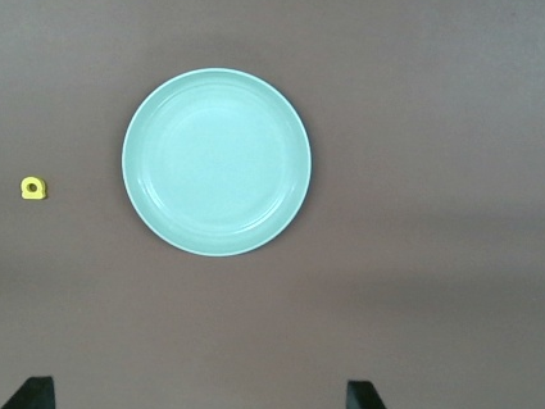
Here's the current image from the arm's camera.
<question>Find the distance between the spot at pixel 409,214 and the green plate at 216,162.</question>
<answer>223mm</answer>
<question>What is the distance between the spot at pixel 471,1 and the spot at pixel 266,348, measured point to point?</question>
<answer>438mm</answer>
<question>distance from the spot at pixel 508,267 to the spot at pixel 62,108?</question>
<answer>529mm</answer>
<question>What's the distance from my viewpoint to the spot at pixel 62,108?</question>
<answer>523mm</answer>
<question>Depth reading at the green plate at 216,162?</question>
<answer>539mm</answer>
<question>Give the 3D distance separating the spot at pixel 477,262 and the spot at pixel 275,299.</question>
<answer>234mm</answer>
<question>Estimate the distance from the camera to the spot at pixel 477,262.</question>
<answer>578mm</answer>
